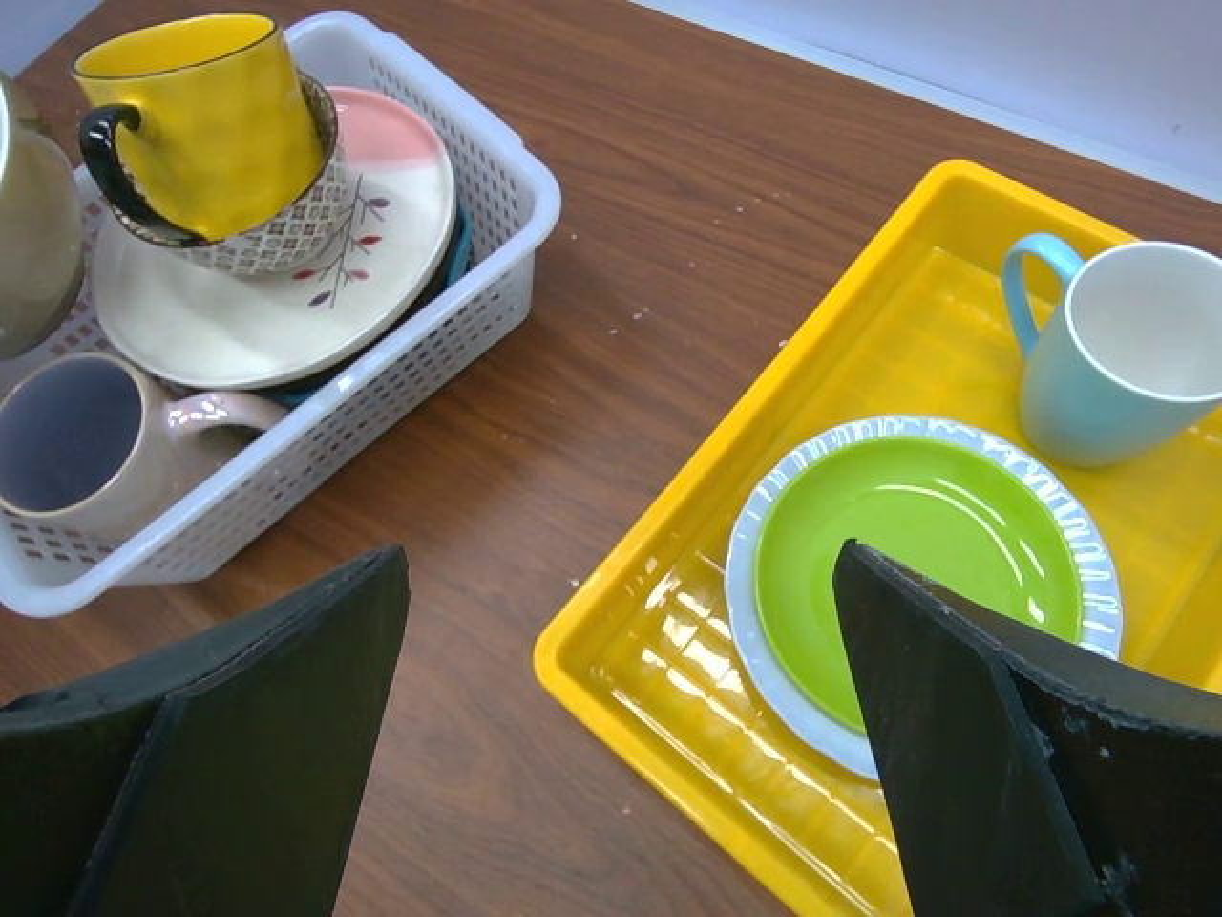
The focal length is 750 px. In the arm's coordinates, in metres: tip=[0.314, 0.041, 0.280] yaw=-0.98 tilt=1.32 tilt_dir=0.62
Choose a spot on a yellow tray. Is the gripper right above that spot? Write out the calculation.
Yellow tray: at (909, 335)
Where the gripper would land: (691, 719)
Error right in the picture ≈ 0.140 m
Error up in the picture ≈ 0.218 m
Picture right, in the arm's axes = (cos(yaw), sin(yaw)) = (cos(-0.98), sin(-0.98)) = (0.557, -0.830)
Picture up, in the arm's axes = (-sin(yaw), cos(yaw)) = (0.830, 0.557)
Move = error right × picture right + error up × picture up = 0.140 × (0.557, -0.830) + 0.218 × (0.830, 0.557) = (0.259, 0.005) m
New position = tip + move = (0.314, 0.041) + (0.259, 0.005) = (0.573, 0.046) m
Distance to move = √(0.259² + 0.005²) = 0.259 m
Lined up (within 0.02 m)? 0.259 ≥ 0.02, so no
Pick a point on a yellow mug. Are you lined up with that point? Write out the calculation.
Yellow mug: at (214, 151)
Where the gripper would land: (691, 719)
Error right in the picture ≈ -0.186 m
Error up in the picture ≈ 0.213 m
Picture right, in the arm's axes = (cos(yaw), sin(yaw)) = (cos(-0.98), sin(-0.98)) = (0.557, -0.830)
Picture up, in the arm's axes = (-sin(yaw), cos(yaw)) = (0.830, 0.557)
Move = error right × picture right + error up × picture up = -0.186 × (0.557, -0.830) + 0.213 × (0.830, 0.557) = (0.073, 0.273) m
New position = tip + move = (0.314, 0.041) + (0.073, 0.273) = (0.387, 0.314) m
Distance to move = √(0.073² + 0.273²) = 0.283 m
Lined up (within 0.02 m)? 0.283 ≥ 0.02, so no
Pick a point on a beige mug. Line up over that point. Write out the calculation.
Beige mug: at (100, 447)
Where the gripper would land: (691, 719)
Error right in the picture ≈ -0.278 m
Error up in the picture ≈ 0.117 m
Picture right, in the arm's axes = (cos(yaw), sin(yaw)) = (cos(-0.98), sin(-0.98)) = (0.557, -0.830)
Picture up, in the arm's axes = (-sin(yaw), cos(yaw)) = (0.830, 0.557)
Move = error right × picture right + error up × picture up = -0.278 × (0.557, -0.830) + 0.117 × (0.830, 0.557) = (-0.058, 0.296) m
New position = tip + move = (0.314, 0.041) + (-0.058, 0.296) = (0.256, 0.337) m
Distance to move = √((-0.058)² + 0.296²) = 0.302 m
Lined up already (within 0.02 m)? 0.302 ≥ 0.02, so no
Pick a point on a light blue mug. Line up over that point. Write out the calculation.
Light blue mug: at (1159, 310)
Where the gripper would land: (691, 719)
Error right in the picture ≈ 0.234 m
Error up in the picture ≈ 0.171 m
Picture right, in the arm's axes = (cos(yaw), sin(yaw)) = (cos(-0.98), sin(-0.98)) = (0.557, -0.830)
Picture up, in the arm's axes = (-sin(yaw), cos(yaw)) = (0.830, 0.557)
Move = error right × picture right + error up × picture up = 0.234 × (0.557, -0.830) + 0.171 × (0.830, 0.557) = (0.272, -0.099) m
New position = tip + move = (0.314, 0.041) + (0.272, -0.099) = (0.586, -0.058) m
Distance to move = √(0.272² + (-0.099)²) = 0.289 m
Lined up already (within 0.02 m)? 0.289 ≥ 0.02, so no
